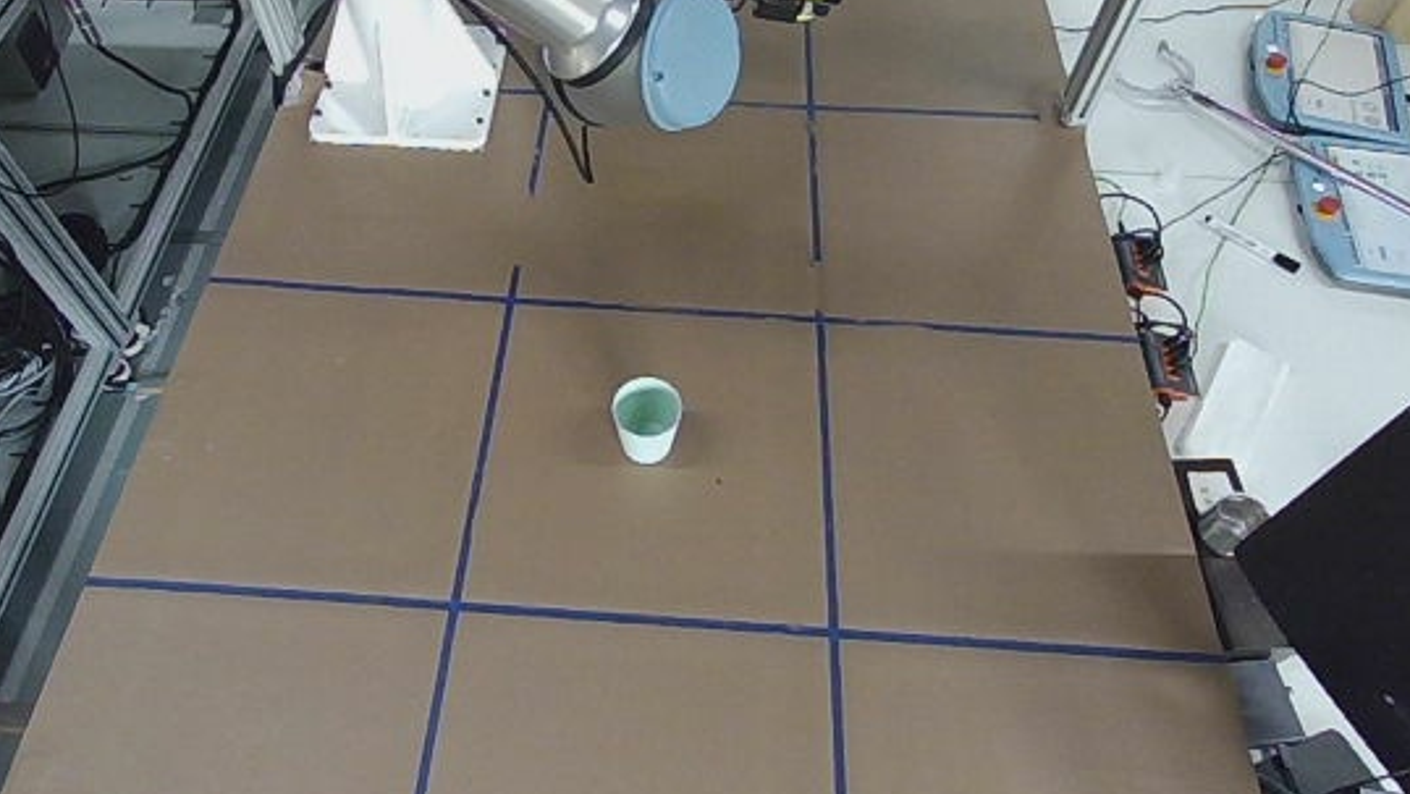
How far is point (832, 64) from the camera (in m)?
1.521
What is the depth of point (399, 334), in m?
1.222
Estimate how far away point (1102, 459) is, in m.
1.121
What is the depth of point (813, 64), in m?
1.523
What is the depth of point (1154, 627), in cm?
100.7
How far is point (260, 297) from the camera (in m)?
1.257
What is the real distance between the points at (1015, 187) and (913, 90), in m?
0.235
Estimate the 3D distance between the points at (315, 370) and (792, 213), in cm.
66.6
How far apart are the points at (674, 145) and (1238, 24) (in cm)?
111.2
